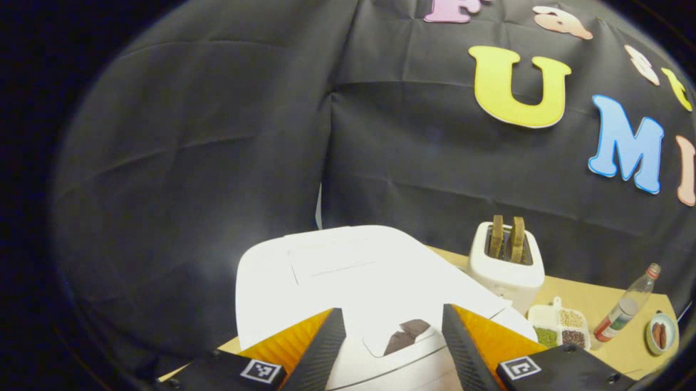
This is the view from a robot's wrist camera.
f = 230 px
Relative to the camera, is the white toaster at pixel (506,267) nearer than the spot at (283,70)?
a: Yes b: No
a
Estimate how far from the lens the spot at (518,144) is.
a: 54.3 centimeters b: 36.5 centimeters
a
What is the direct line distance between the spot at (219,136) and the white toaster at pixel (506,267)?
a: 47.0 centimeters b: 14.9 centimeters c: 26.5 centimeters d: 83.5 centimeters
d
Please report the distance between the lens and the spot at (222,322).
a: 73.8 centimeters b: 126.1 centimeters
a
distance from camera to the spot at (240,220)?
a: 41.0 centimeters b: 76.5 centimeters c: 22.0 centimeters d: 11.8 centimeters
b
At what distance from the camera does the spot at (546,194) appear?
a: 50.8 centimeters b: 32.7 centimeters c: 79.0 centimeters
a
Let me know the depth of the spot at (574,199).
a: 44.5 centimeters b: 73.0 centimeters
a
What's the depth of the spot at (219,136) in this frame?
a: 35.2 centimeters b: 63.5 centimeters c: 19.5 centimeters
b
